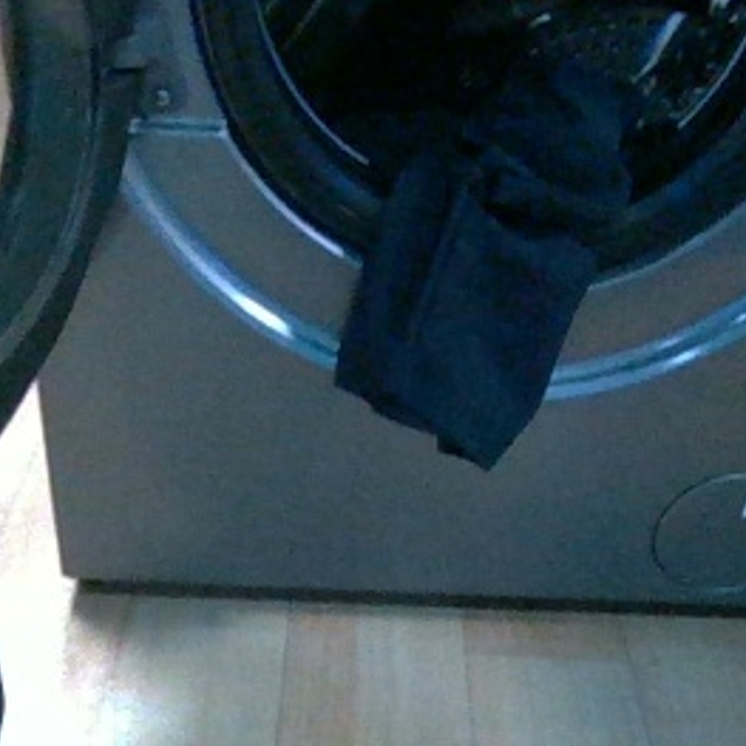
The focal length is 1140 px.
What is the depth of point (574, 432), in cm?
84.2
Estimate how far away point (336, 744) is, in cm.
81.9
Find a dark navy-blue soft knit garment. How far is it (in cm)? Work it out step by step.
Pixel: (480, 296)
Opposite edges: (383, 202), (587, 287)
Size in the image = sqrt((587 - 383)**2 + (287 - 202)**2) = 221 px
True size ~ 14.4 cm
Distance from the camera = focal length * true size / size in the image = 1140 * 14.4 / 221 = 74.3 cm
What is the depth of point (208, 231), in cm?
74.4
